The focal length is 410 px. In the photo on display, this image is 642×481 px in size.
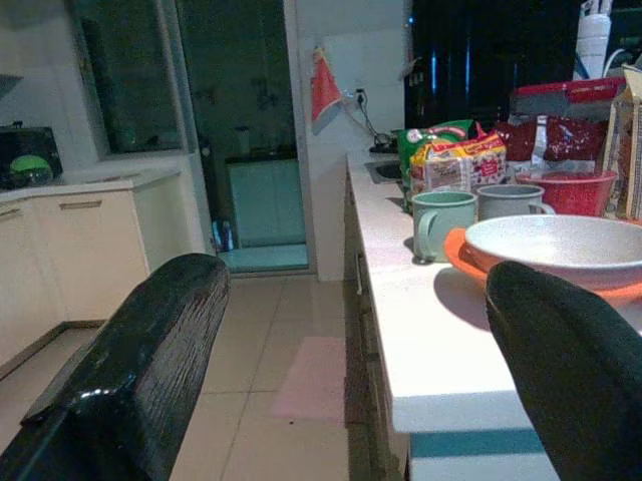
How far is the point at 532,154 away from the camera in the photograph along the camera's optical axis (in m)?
0.652

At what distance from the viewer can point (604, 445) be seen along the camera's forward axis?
0.062 meters

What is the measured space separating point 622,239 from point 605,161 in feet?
1.011

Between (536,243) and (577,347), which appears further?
(536,243)

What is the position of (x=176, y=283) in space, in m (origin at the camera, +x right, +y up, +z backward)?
(-0.029, -0.008, -0.079)

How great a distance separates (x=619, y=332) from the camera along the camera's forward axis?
0.065 m

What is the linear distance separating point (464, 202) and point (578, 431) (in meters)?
0.453

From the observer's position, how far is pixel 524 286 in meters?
0.086

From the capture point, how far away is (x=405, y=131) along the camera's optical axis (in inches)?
29.64

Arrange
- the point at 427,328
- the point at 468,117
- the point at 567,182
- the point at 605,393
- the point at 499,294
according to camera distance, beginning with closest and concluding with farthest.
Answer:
the point at 605,393, the point at 499,294, the point at 427,328, the point at 567,182, the point at 468,117

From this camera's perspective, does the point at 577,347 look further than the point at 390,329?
No

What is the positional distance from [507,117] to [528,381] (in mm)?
804

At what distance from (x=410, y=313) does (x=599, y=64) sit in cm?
71.2

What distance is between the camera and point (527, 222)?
1.438 feet

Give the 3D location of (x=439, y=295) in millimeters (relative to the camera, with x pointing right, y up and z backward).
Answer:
(123, -58, -429)

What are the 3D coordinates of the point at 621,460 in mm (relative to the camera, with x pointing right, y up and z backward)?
(44, -33, -60)

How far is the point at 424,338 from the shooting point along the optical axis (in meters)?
0.353

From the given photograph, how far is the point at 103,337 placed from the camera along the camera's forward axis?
0.212 ft

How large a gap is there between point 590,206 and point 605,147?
13.1 cm

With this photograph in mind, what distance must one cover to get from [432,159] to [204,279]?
619 mm

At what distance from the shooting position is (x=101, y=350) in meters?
0.062

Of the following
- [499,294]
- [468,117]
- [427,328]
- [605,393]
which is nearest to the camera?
[605,393]

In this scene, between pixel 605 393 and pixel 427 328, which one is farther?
pixel 427 328
